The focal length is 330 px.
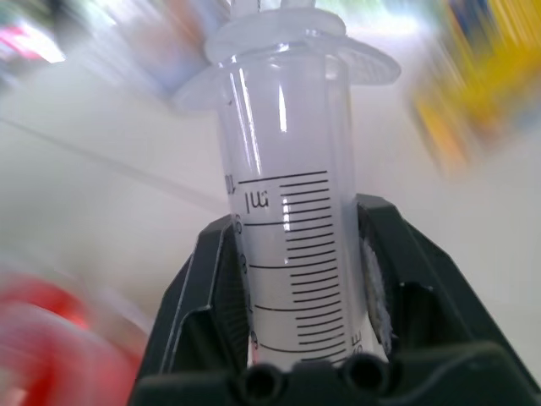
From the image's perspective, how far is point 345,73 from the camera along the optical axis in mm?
82

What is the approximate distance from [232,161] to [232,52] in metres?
0.026

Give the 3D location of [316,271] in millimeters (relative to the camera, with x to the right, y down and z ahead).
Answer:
(12, 16, 80)

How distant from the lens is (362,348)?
85mm

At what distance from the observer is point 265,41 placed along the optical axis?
0.078 meters

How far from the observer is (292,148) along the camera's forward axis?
0.079 m

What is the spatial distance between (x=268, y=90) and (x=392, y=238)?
0.143 feet

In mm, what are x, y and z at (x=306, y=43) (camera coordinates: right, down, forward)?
(9, -37, 77)

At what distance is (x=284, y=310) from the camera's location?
8.1cm

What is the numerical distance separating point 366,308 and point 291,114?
0.173 ft

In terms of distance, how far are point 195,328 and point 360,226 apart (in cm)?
4.9

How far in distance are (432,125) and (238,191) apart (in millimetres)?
236

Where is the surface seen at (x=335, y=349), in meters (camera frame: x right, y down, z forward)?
(0.017, 0.036, 0.082)

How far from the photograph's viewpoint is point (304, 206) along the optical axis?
7.9cm

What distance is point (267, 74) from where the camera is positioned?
7.8 cm

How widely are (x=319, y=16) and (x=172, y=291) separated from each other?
70 millimetres

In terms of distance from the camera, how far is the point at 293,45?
77mm

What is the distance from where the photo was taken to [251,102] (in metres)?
0.080
